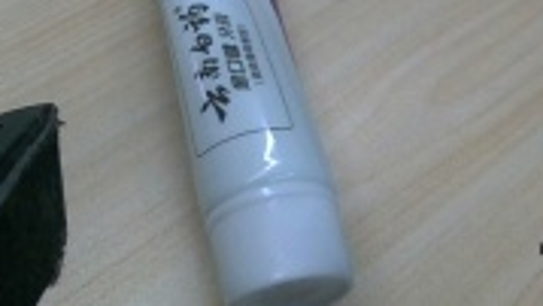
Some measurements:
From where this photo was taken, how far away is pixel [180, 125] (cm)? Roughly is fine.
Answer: 17 centimetres.
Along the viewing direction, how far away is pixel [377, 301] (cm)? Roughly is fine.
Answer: 15 centimetres.
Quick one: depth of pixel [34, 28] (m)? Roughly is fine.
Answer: 0.18 metres.
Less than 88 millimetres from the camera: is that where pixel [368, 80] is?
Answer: No.
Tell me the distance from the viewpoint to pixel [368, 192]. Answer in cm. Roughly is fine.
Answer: 17 centimetres.
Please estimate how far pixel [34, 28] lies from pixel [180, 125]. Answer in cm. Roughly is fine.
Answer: 5 centimetres.
